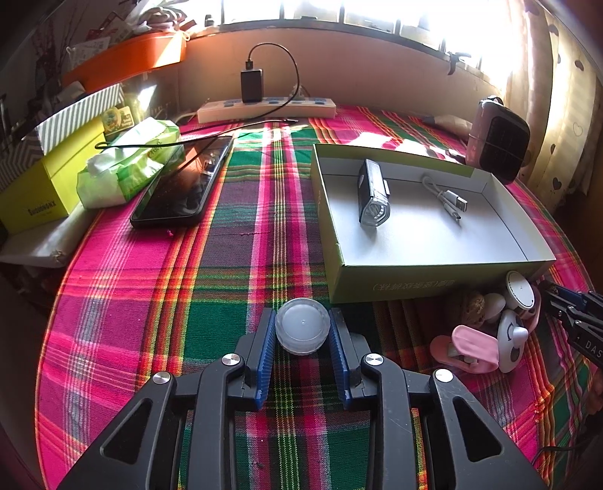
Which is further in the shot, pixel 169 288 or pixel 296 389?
pixel 169 288

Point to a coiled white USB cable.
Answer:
(449, 198)

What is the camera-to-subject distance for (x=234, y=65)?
1.271 feet

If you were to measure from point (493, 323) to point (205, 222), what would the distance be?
9.50 inches

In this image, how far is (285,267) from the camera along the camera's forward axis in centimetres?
15.2

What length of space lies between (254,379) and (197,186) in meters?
0.180

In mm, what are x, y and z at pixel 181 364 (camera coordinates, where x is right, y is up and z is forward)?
(-67, -60, 106)

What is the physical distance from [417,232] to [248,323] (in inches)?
5.89

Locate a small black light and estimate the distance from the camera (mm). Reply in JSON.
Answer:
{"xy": [371, 196], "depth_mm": 158}

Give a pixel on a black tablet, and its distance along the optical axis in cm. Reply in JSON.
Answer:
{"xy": [181, 189], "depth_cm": 19.0}

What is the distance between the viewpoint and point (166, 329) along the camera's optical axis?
11.8cm

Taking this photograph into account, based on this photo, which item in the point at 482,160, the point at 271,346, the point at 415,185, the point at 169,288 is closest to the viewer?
the point at 271,346

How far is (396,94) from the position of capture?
446mm

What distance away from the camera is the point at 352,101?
47.0cm

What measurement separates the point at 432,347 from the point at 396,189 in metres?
0.160

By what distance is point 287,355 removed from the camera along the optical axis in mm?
116

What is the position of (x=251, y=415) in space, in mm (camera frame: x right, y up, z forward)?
(-25, -79, 94)

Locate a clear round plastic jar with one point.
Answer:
(302, 331)

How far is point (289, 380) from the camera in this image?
0.351ft

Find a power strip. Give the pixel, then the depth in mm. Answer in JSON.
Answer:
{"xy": [264, 109], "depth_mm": 346}

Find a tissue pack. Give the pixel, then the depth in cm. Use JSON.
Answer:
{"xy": [128, 166], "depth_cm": 17.6}

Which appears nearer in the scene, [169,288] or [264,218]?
[169,288]

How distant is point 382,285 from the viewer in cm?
11.9
